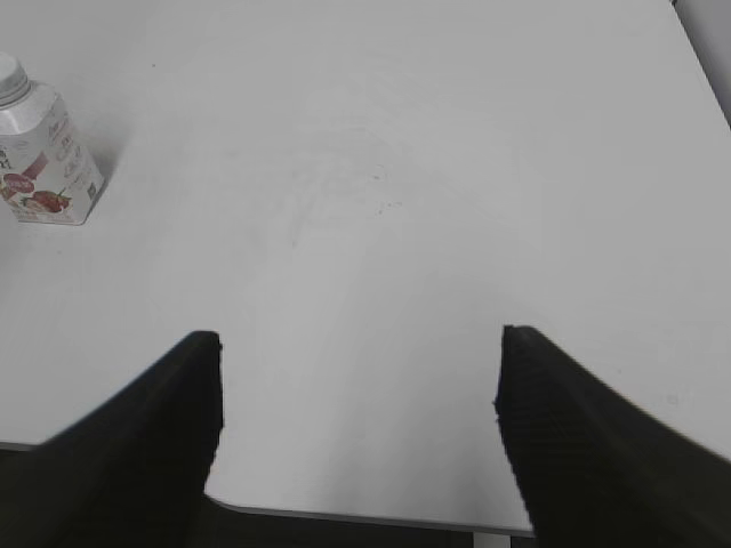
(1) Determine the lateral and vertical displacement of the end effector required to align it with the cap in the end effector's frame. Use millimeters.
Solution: left 219 millimetres, up 25 millimetres
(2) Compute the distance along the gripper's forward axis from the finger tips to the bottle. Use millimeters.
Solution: about 299 millimetres
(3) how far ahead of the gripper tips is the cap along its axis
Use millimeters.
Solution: about 284 millimetres
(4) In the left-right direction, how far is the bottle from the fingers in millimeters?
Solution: left 218 millimetres
